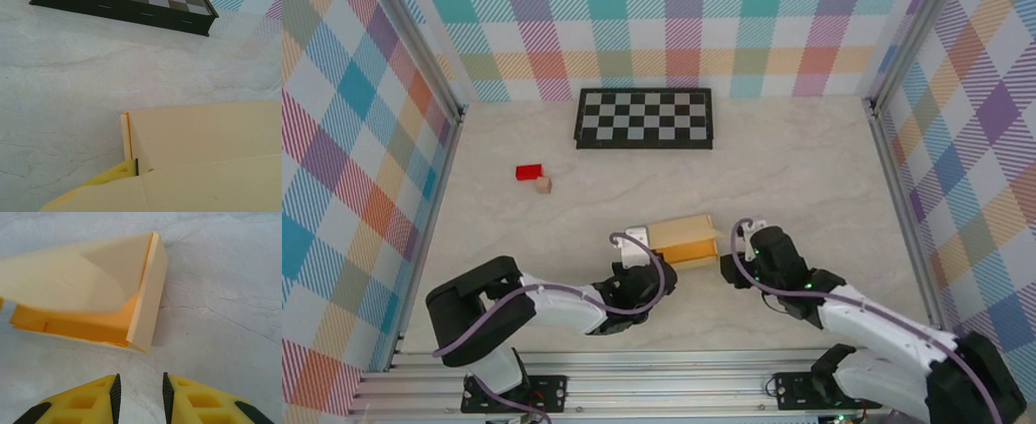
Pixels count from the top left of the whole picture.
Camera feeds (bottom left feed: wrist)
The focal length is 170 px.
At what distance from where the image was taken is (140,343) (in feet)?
0.457

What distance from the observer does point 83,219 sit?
10.91 inches

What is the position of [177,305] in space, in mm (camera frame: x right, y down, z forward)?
(41, -14, 187)

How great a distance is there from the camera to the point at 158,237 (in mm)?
145

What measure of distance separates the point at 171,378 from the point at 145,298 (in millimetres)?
71

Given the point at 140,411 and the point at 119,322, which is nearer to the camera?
the point at 140,411

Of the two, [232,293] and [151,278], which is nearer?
[151,278]

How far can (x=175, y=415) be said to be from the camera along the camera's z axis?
6.3 cm

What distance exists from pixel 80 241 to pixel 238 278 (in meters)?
0.223

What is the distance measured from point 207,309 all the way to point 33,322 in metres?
0.206

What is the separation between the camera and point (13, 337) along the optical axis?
0.239m

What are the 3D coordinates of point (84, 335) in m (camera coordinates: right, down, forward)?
(-0.065, 0.020, 0.206)

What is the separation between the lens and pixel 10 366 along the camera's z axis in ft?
0.734

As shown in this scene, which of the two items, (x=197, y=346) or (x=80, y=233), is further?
(x=80, y=233)

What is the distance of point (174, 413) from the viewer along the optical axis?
0.065m

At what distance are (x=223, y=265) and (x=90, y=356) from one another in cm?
17.8

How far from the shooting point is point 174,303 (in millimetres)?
188
